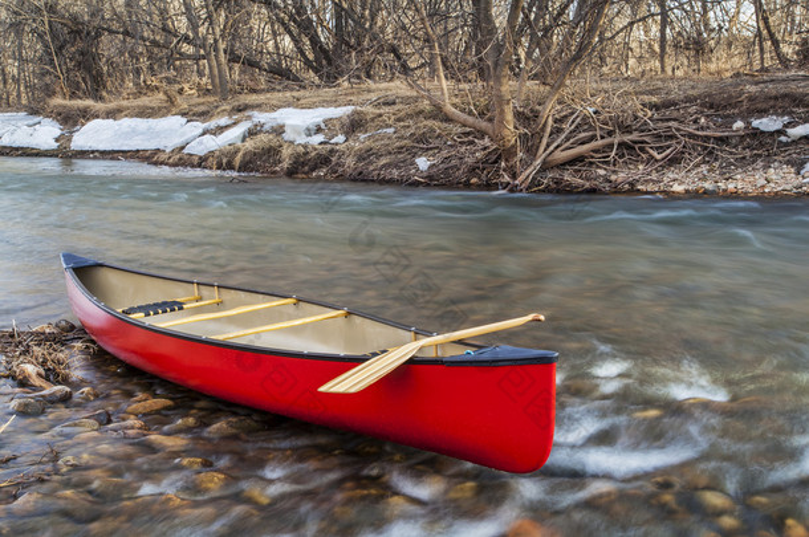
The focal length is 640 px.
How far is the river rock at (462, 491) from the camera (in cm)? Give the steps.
Endpoints: (447, 492), (477, 488)
True size ≈ 15.1 cm
Size in pixels = √((477 - 447)² + (492 - 488)²) = 30 px
Depth = focal length · true size / size in pixels = 640 · 15.1 / 30 = 322.1 cm
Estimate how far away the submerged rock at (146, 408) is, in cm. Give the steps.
Endpoints: (125, 412), (172, 401)
True size ≈ 30.3 cm
Size in pixels = √((172 - 125)² + (412 - 401)²) = 48 px
Depth = focal length · true size / size in pixels = 640 · 30.3 / 48 = 404.0 cm
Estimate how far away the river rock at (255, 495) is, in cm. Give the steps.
Endpoints: (245, 489), (270, 503)
True size ≈ 13.8 cm
Size in pixels = √((270 - 245)² + (503 - 489)²) = 29 px
Depth = focal length · true size / size in pixels = 640 · 13.8 / 29 = 304.6 cm
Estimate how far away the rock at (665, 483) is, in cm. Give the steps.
Endpoints: (651, 483), (679, 483)
True size ≈ 14.1 cm
Size in pixels = 679 - 651 = 28 px
Depth = focal length · true size / size in pixels = 640 · 14.1 / 28 = 322.3 cm
